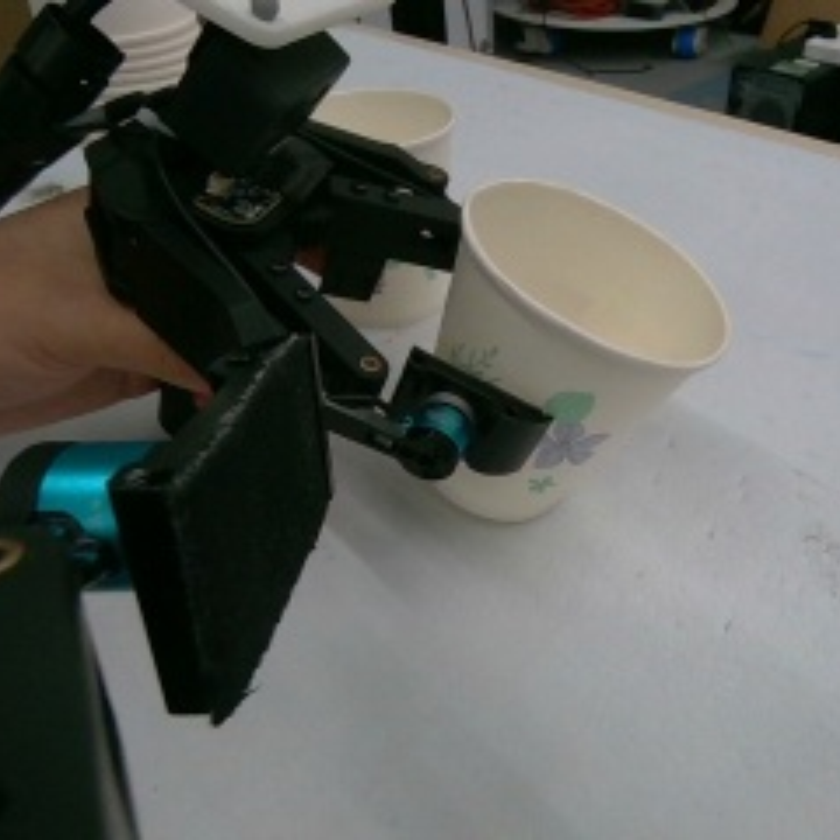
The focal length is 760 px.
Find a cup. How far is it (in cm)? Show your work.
Position in the image: (589, 306)
Edge pixels: (550, 505), (608, 206)
Size in the image = sqrt((608 - 550)**2 + (505 - 206)**2) = 305 px
True size ~ 9.2 cm
Distance = focal length * true size / size in the image = 760 * 9.2 / 305 = 22.9 cm
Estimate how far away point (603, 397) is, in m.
0.192
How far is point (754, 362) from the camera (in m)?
0.303
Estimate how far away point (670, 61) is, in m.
2.892
